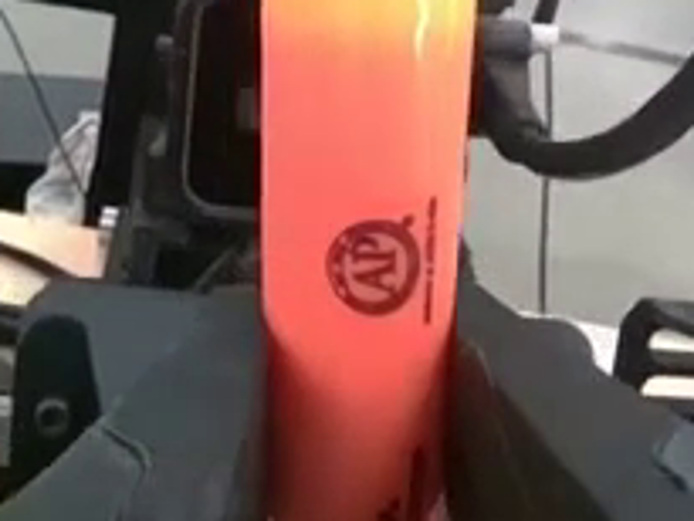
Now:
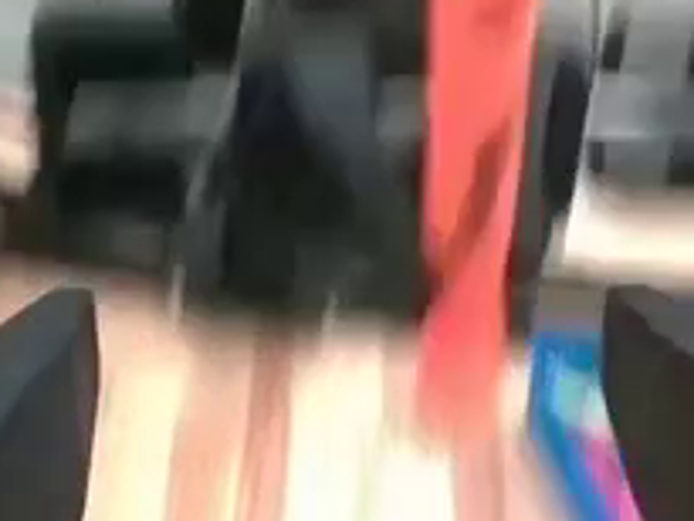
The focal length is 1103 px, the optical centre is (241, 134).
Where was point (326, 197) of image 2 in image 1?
moved
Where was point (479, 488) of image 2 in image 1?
out of view
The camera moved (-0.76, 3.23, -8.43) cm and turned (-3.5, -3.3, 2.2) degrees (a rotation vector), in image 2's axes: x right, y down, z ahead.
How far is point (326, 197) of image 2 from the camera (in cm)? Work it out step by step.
Same point in image 1: it moved, so can't triangulate
Depth by eye ≈ 25.7 cm
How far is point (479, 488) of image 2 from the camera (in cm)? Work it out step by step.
Same point in image 1: out of view, so can't triangulate
Depth by eye ≈ 68.2 cm
